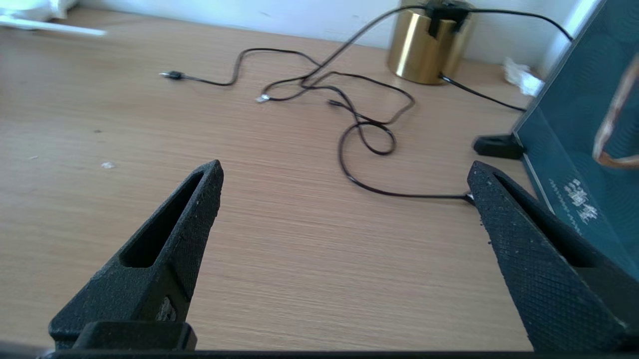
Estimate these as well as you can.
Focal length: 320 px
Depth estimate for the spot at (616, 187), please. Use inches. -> ~11.3in
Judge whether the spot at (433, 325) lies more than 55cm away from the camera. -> no
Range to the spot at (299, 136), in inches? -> ~16.3in
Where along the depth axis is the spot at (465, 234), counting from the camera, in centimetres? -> ~33.8cm
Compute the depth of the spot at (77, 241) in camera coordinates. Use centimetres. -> ~28.9cm
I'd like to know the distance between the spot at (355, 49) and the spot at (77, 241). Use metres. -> ~0.501m
